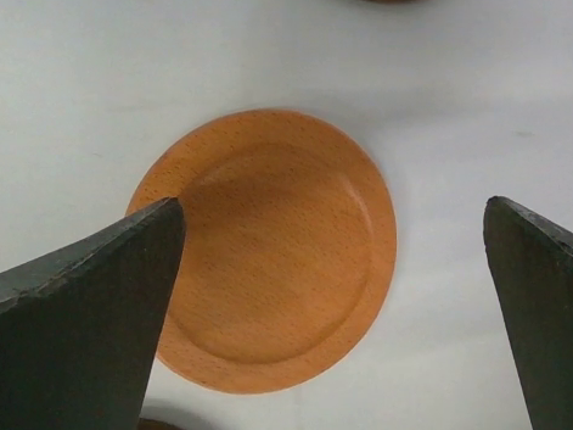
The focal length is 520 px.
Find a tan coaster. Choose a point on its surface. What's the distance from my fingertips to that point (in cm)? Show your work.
Where the fingertips would meet: at (330, 207), depth ≈ 14.9 cm
Tan coaster: at (269, 249), depth ≈ 16.5 cm
Forward = object depth − fingertip depth = 16.5 − 14.9 = 1.6 cm
Right of the fingertips ≈ -1.9 cm
Down from the fingertips ≈ 1.5 cm
Straight-line distance = √(forward² + right² + down²) = √(1.6² + (-1.9)² + 1.5²) = 2.9 cm
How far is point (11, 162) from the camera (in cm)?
14.1
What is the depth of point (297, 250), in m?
0.168
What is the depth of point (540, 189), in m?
0.212
